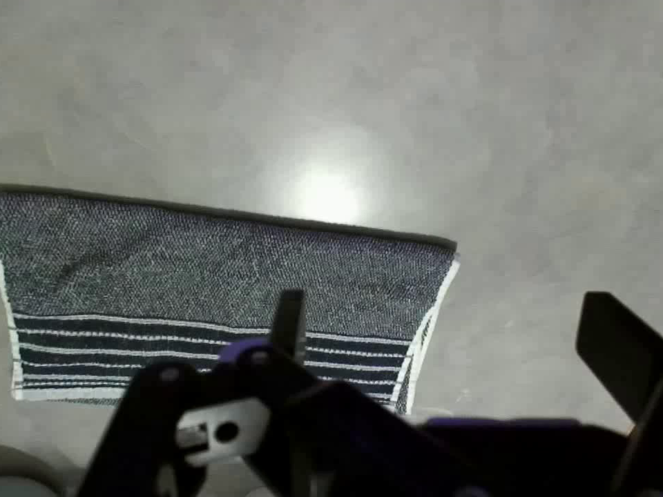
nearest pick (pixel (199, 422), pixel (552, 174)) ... pixel (199, 422)
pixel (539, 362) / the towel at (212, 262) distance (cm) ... 40.3
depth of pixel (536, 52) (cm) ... 41.4
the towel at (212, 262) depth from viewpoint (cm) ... 46.9
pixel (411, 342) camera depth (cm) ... 54.8
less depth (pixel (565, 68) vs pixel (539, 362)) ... pixel (565, 68)
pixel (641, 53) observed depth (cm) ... 42.1
